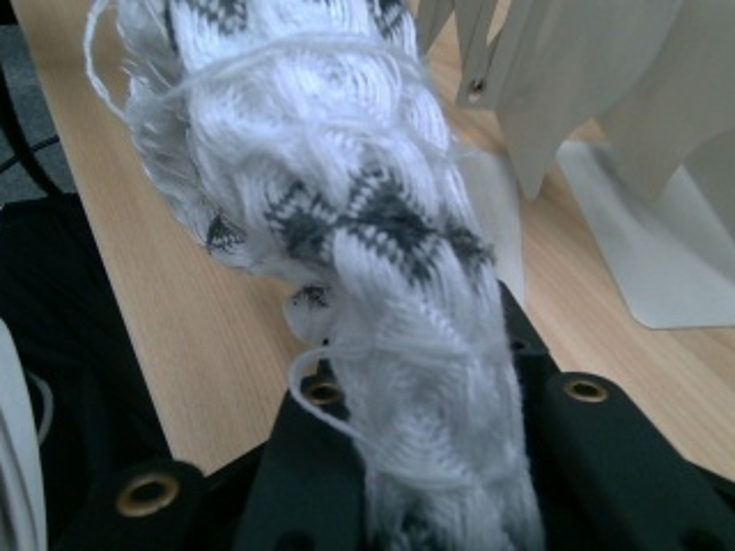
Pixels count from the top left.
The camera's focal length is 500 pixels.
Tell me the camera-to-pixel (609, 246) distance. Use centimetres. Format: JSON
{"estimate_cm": 25.6}
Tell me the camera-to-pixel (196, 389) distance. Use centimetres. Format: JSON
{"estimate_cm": 18.6}
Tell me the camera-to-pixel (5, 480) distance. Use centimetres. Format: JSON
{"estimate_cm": 21.1}
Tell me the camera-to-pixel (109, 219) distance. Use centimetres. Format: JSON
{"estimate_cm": 22.9}
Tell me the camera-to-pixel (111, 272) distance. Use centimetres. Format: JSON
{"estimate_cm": 21.2}
